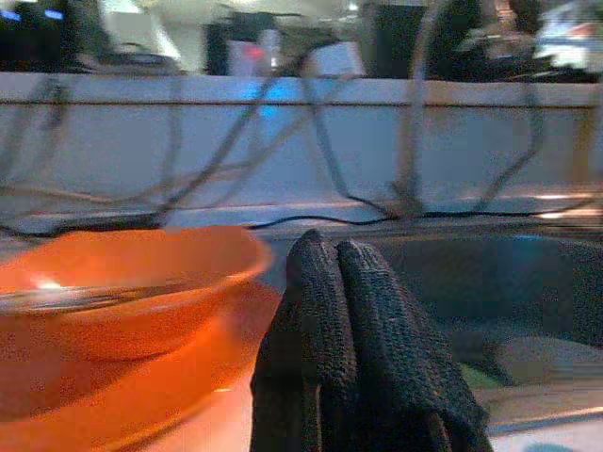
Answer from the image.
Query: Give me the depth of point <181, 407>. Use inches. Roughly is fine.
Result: 8
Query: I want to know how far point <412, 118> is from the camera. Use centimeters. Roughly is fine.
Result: 57
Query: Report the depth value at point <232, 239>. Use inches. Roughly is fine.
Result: 13
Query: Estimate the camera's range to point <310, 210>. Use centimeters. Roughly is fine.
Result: 62
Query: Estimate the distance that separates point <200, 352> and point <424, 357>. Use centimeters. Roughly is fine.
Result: 22
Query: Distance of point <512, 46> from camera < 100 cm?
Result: yes
